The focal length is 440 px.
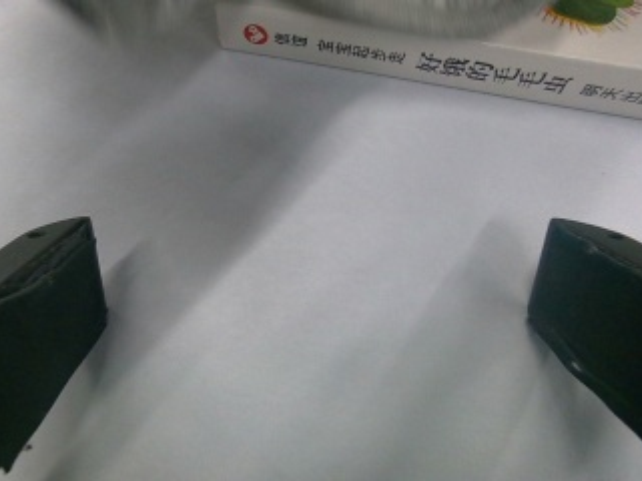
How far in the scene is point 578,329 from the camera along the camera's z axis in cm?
7.7

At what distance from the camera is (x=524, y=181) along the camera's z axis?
0.12 metres

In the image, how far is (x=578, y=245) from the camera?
0.08m

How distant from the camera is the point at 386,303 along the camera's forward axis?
9.9cm

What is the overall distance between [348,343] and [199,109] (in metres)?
0.07

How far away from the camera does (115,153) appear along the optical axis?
0.11 meters

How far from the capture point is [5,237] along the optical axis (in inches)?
3.89

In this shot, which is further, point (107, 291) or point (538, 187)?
point (538, 187)

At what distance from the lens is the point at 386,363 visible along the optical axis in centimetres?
9.3

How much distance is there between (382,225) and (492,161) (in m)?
0.04

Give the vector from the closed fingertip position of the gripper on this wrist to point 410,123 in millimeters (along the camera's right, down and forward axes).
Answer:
(23, -39, 9)

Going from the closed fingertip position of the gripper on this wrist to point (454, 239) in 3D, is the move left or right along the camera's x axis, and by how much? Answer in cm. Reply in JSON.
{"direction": "right", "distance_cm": 3.0}

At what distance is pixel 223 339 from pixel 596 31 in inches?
4.95

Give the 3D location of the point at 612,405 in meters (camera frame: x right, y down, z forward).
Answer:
(0.045, 0.026, 0.071)

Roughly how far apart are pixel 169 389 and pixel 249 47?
0.318 ft

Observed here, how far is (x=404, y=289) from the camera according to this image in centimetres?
10.1

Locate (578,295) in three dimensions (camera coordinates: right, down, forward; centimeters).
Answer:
(4.4, 0.9, 7.7)

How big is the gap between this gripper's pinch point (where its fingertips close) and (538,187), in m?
0.06

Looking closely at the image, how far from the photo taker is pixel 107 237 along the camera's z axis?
0.333 feet

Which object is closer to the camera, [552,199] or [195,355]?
[195,355]

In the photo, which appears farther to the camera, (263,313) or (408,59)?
(408,59)

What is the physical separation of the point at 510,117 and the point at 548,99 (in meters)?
0.01

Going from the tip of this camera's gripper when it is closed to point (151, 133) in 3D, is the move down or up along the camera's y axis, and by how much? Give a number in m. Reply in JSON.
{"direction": "up", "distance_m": 0.036}

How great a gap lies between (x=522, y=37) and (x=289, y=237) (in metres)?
0.08

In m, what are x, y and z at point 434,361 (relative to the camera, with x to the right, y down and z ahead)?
(0.024, 0.026, 0.094)
